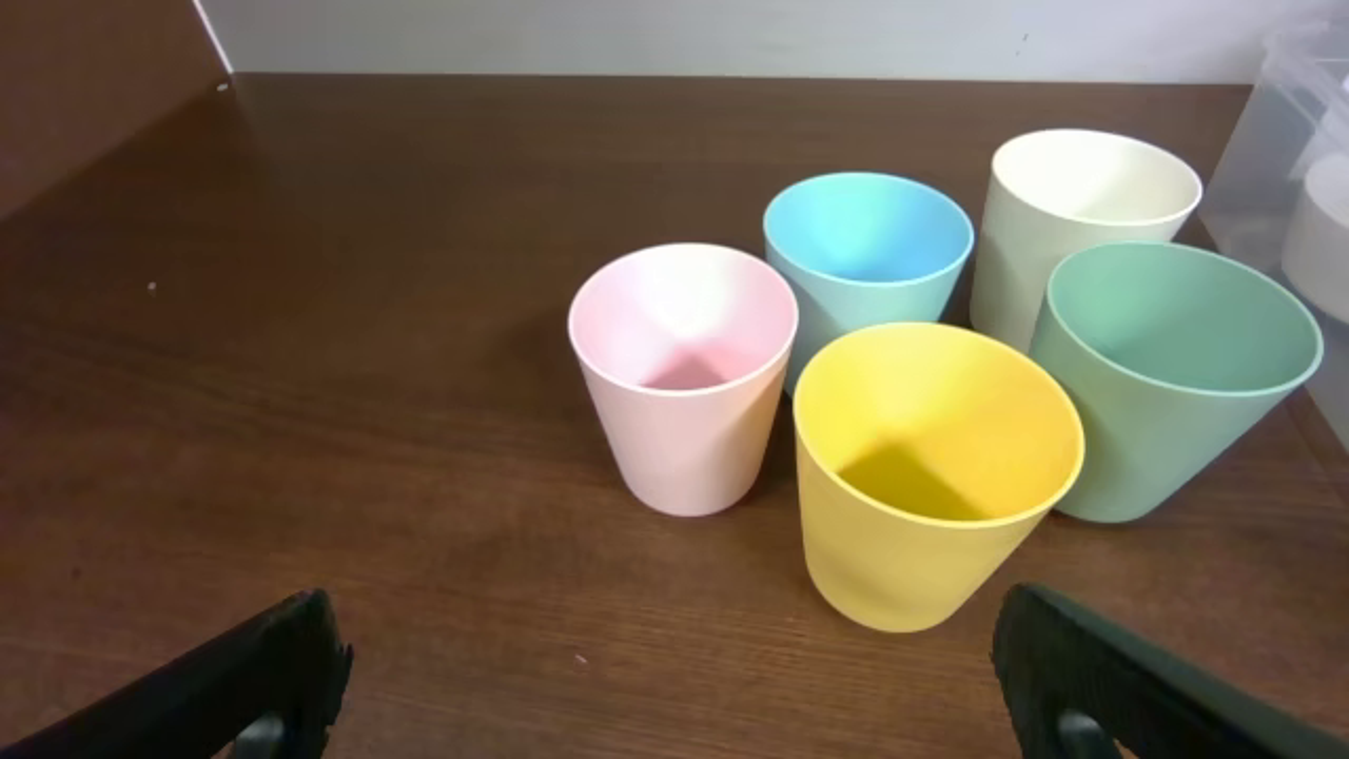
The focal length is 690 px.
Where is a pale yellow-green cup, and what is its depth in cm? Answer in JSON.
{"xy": [939, 424], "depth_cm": 23.2}
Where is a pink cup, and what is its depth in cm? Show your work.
Location: (681, 323)
Endpoints: (639, 498), (701, 246)
Apparent size = √((701 − 639)² + (498 − 246)²) = 260 px
True size ≈ 9.8 cm
Depth = focal length × true size / apparent size = 690 × 9.8 / 260 = 26.0 cm
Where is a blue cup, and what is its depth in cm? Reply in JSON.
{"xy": [869, 232], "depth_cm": 29.3}
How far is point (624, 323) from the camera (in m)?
0.256
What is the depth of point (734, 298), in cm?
25.7
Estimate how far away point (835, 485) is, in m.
0.177
